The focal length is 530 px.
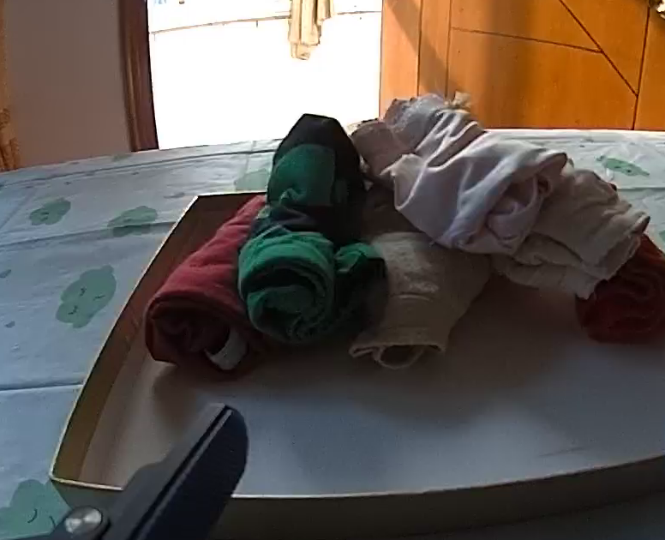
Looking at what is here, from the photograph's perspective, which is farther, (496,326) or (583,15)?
(583,15)

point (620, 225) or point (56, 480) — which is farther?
point (620, 225)

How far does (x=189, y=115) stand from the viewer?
2.59 meters

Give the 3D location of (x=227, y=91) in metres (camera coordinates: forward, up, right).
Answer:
(2.647, 0.923, -0.586)

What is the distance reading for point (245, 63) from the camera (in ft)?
8.64

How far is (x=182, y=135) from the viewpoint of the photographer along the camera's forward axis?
261.3 centimetres

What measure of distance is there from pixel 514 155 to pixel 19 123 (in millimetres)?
1053

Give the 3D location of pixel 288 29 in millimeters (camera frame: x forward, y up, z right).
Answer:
(2650, 1284, -289)

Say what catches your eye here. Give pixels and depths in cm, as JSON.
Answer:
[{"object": "dark red roll", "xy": [196, 309], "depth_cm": 24.4}, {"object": "shallow cream drawer", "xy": [435, 501], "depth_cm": 15.7}, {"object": "green-and-black roll", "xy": [298, 265], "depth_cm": 22.9}]

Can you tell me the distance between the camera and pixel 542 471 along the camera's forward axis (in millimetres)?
187

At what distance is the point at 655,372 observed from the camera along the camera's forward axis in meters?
0.22

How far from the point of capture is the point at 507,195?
0.759 ft

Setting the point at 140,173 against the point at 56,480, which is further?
the point at 140,173

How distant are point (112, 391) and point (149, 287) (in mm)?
76

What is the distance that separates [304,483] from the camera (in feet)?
0.64

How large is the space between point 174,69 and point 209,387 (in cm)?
256.6

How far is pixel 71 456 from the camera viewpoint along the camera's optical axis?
185 mm

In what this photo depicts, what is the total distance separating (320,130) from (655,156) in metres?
0.46
